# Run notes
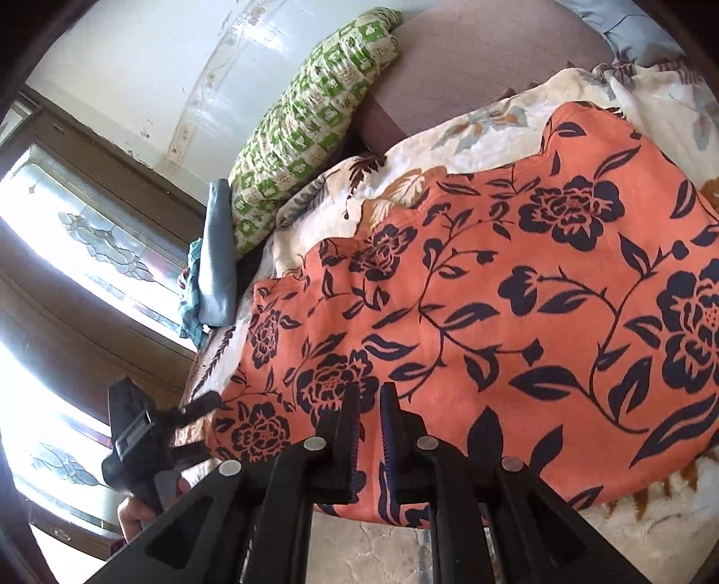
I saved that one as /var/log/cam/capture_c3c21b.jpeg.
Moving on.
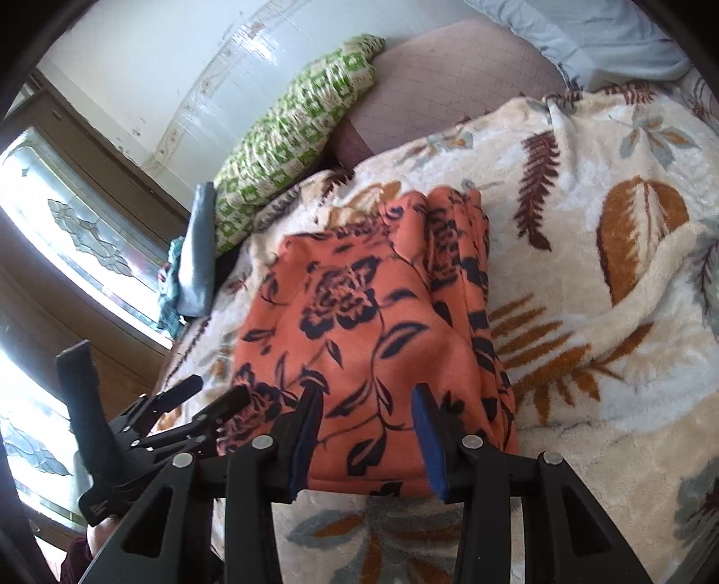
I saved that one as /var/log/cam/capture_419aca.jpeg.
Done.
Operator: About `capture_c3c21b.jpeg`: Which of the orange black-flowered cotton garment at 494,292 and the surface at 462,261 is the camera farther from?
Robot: The surface at 462,261.
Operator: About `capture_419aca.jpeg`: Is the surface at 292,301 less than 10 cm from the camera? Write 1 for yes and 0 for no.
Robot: 0
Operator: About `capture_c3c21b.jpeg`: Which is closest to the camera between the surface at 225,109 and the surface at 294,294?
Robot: The surface at 294,294.
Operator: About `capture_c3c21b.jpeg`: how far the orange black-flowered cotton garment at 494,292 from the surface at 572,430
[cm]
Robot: 8.8 cm.
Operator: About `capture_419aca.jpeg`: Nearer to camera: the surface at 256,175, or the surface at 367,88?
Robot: The surface at 367,88.
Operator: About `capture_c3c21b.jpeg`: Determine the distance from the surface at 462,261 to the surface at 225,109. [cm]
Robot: 104.0 cm.
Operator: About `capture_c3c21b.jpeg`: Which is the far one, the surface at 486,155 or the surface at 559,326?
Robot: The surface at 486,155.
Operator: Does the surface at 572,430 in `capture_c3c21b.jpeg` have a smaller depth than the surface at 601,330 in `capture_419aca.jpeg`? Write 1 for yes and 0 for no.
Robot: 1
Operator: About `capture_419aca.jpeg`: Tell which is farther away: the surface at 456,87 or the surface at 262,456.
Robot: The surface at 456,87.
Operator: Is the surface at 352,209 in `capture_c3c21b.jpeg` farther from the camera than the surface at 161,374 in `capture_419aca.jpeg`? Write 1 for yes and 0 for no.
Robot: 0
